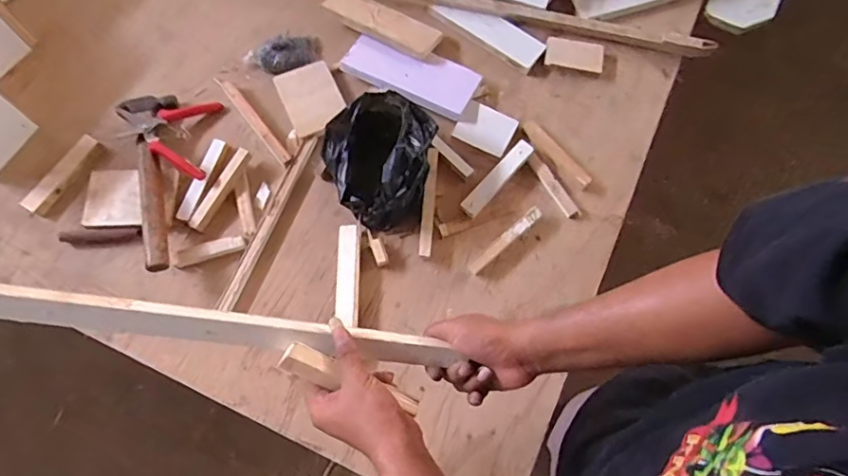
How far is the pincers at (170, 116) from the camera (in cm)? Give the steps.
Edge pixels: (114, 108), (224, 108)
Actual size ≈ 17.4 cm
Size in pixels = 224 − 114 = 110 px
Focal length ≈ 540 px
Depth = focal length × actual size ÷ size in pixels = 540 × 17.4 ÷ 110 = 85.4 cm
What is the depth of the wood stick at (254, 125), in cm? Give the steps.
Edge pixels: (217, 78), (287, 164)
Actual size ≈ 18.0 cm
Size in pixels = √((287 − 217)² + (164 − 78)²) = 111 px
Depth = focal length × actual size ÷ size in pixels = 540 × 18.0 ÷ 111 = 87.6 cm
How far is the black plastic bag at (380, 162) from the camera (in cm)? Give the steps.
Edge pixels: (380, 91), (380, 232)
Actual size ≈ 21.6 cm
Size in pixels = 232 − 91 = 141 px
Depth = focal length × actual size ÷ size in pixels = 540 × 21.6 ÷ 141 = 82.7 cm
